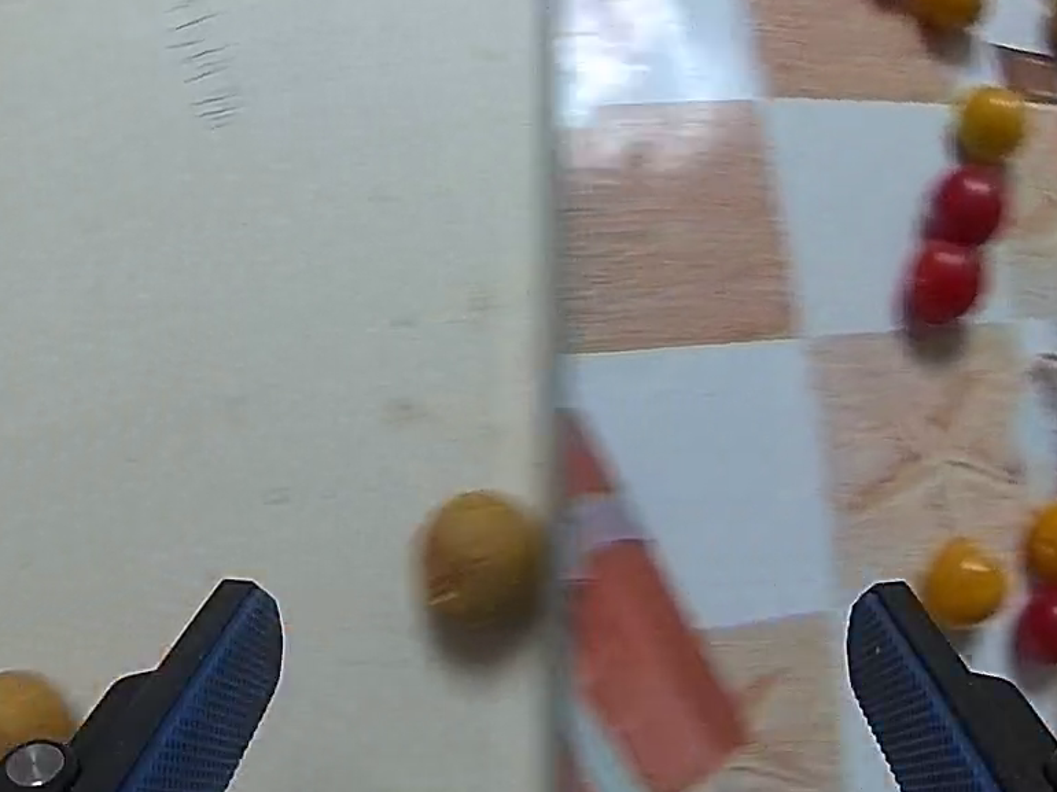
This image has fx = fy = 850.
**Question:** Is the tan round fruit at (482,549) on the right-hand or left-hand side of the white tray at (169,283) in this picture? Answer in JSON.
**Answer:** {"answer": "right"}

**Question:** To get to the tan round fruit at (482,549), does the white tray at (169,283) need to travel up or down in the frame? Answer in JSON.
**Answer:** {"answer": "down"}

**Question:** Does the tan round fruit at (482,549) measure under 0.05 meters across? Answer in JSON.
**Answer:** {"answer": true}

